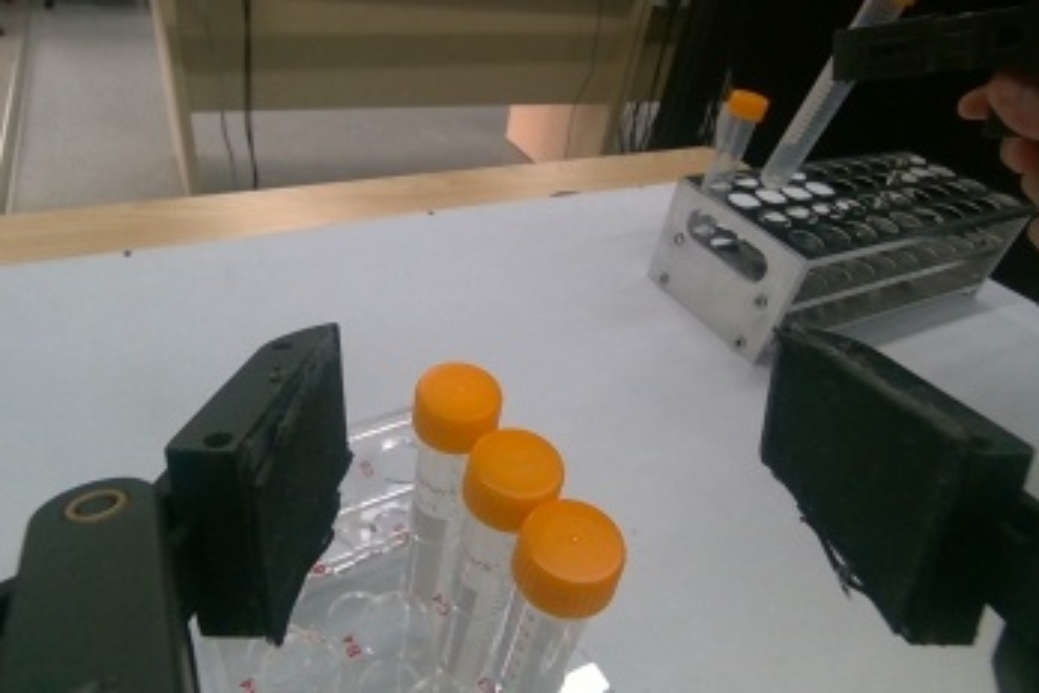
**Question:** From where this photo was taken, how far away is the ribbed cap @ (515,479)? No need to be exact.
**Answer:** ~13 centimeters

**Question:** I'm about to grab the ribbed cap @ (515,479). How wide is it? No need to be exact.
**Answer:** ~2 centimeters

